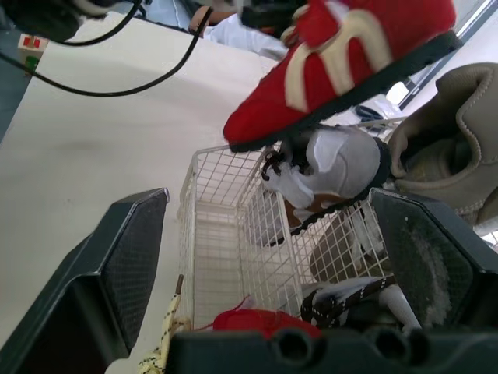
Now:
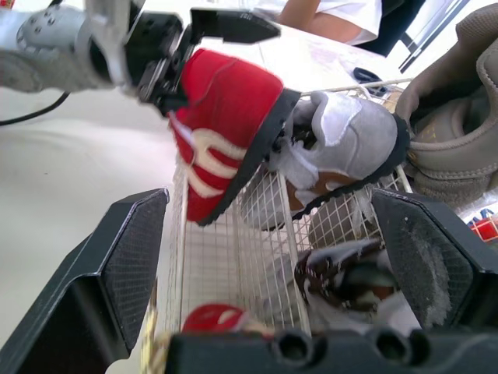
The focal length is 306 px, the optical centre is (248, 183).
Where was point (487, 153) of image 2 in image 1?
[471, 192]
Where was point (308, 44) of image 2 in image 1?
hidden
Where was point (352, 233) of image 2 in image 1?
[353, 266]
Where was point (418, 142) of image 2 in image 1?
[409, 181]
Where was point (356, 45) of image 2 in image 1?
hidden
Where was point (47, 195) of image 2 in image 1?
[64, 224]
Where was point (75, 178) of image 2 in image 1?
[90, 209]
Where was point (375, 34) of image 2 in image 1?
hidden
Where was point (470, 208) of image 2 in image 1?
hidden
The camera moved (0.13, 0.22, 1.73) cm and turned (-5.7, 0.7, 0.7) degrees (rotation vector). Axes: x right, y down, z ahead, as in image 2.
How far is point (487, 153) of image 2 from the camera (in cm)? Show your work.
Same point in image 1: (471, 192)
Lens distortion: too large to triangulate
Estimated depth ≈ 16.0 cm
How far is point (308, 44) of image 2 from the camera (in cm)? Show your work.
Same point in image 1: hidden, so can't triangulate
Estimated depth ≈ 66.0 cm
